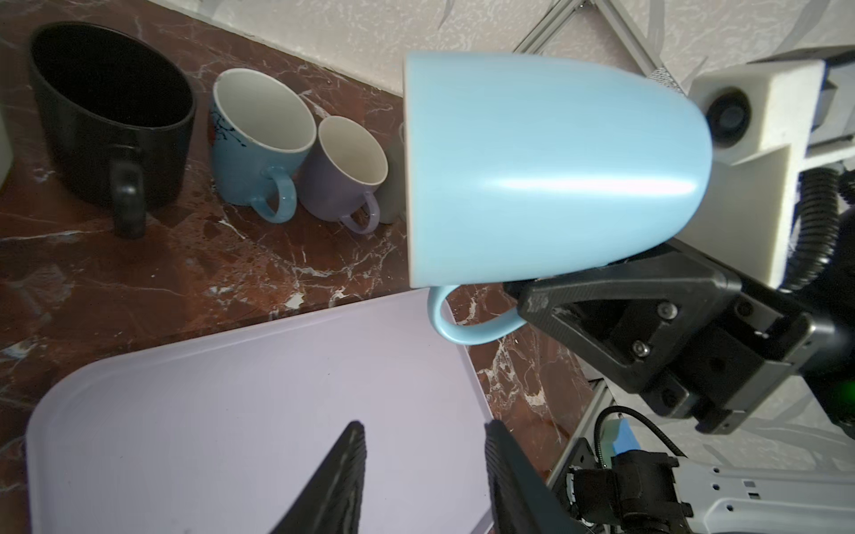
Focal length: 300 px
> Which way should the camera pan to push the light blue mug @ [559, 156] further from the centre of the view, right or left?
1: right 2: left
2: left
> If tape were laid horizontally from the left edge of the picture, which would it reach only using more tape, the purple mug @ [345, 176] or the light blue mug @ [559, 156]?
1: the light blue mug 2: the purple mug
1: the light blue mug
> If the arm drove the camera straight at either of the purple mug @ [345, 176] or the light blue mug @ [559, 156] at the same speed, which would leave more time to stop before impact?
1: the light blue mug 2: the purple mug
2: the purple mug
